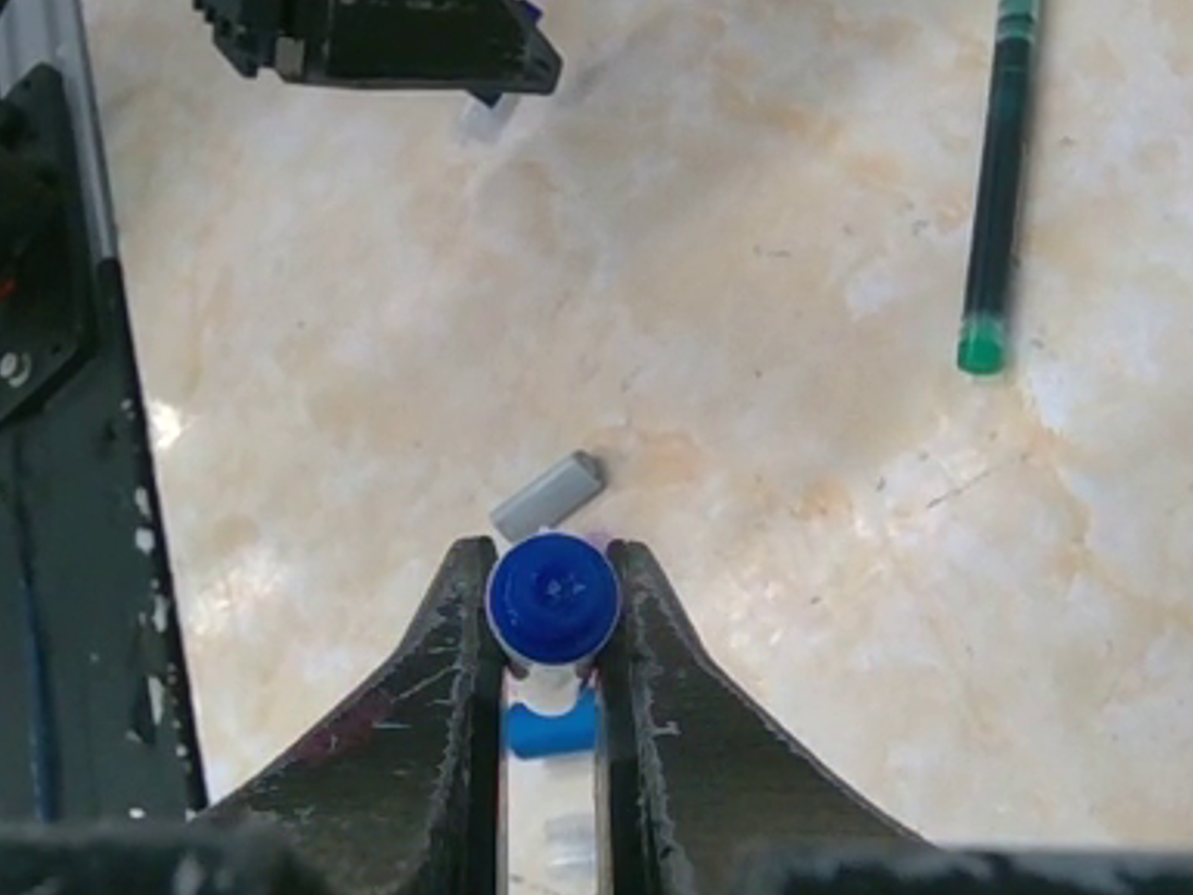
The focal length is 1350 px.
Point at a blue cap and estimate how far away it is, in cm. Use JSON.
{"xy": [550, 577], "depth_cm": 12.6}
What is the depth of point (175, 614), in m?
0.444
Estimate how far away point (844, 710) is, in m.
0.296
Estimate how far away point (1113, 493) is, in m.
0.280
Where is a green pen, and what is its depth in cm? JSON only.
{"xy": [1014, 23], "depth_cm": 32.9}
